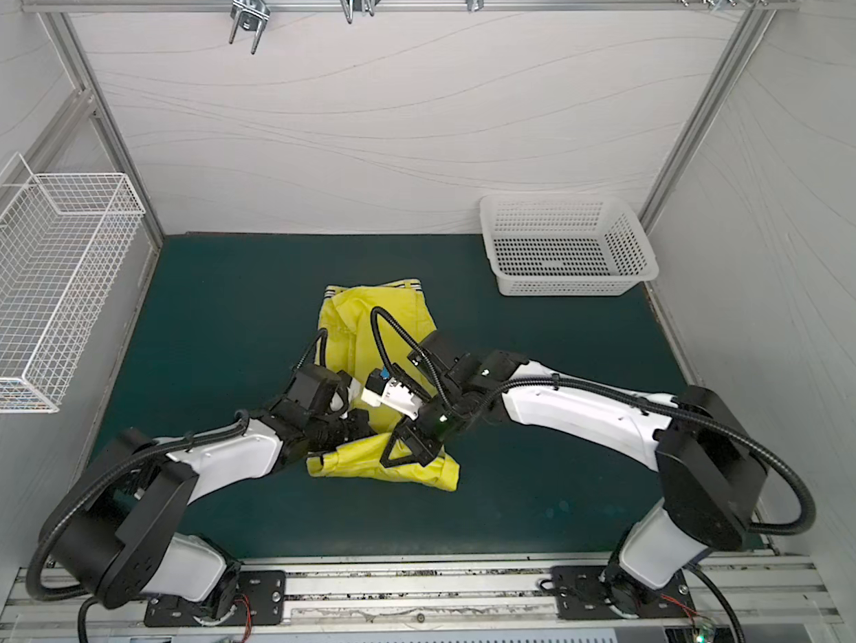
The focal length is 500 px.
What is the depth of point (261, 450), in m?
0.60
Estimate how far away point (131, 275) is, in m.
1.18
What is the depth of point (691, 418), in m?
0.46
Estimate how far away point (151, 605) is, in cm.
74.2
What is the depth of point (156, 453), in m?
0.49
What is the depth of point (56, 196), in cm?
80.0
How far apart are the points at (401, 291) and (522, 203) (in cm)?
38.1
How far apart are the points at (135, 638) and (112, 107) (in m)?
0.92
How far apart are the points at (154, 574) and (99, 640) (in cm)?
38.8
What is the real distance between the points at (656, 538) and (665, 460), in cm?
18.1
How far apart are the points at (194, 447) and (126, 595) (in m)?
0.14
